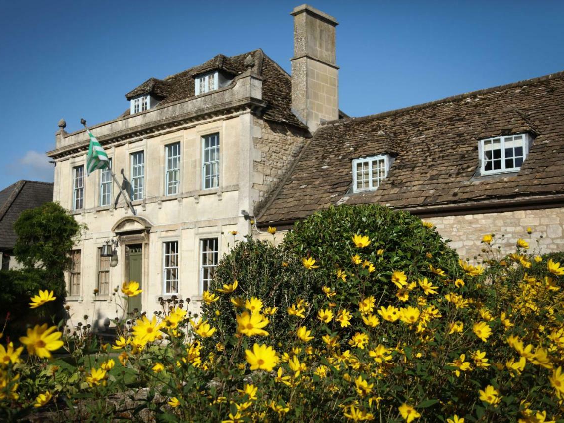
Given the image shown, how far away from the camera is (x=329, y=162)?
58.7ft

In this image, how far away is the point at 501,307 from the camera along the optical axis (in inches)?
221

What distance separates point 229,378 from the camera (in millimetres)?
3475

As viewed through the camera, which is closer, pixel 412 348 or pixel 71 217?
pixel 412 348

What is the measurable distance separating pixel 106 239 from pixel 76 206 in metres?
2.87

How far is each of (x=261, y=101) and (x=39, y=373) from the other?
12840 mm

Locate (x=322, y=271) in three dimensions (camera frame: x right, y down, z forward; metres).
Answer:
(0.66, 0.97, 9.96)

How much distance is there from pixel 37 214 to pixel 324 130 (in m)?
11.0

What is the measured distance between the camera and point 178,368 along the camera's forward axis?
336 cm

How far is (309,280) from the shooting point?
9521 mm

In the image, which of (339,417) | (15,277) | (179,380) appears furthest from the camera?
(15,277)

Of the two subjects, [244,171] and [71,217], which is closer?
[244,171]

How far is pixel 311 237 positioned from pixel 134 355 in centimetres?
771

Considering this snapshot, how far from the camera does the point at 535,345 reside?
4.06 meters

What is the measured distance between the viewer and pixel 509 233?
43.1 feet

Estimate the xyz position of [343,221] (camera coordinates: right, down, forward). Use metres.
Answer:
(1.09, 0.19, 10.92)

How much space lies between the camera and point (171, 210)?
63.9ft

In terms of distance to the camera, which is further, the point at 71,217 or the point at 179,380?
the point at 71,217

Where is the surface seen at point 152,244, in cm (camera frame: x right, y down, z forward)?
(-422, 108, 1994)

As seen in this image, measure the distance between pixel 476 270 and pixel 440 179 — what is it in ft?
34.7

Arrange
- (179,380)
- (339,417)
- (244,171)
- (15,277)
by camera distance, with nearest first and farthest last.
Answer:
(179,380) → (339,417) → (244,171) → (15,277)

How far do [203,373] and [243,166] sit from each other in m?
14.0

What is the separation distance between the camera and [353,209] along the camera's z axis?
11187 millimetres
